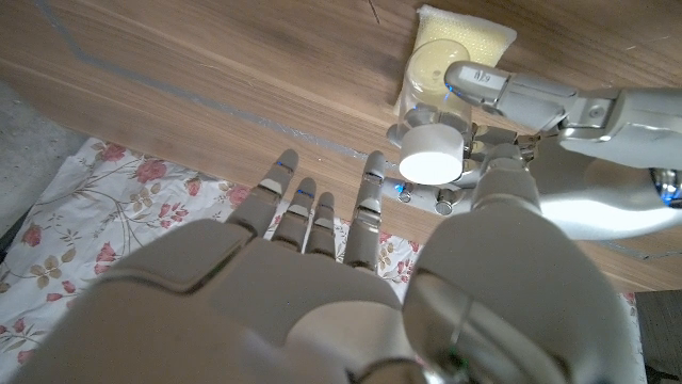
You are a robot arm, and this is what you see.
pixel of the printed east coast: printed east coast not found
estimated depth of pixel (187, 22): 10.2 inches
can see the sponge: yep
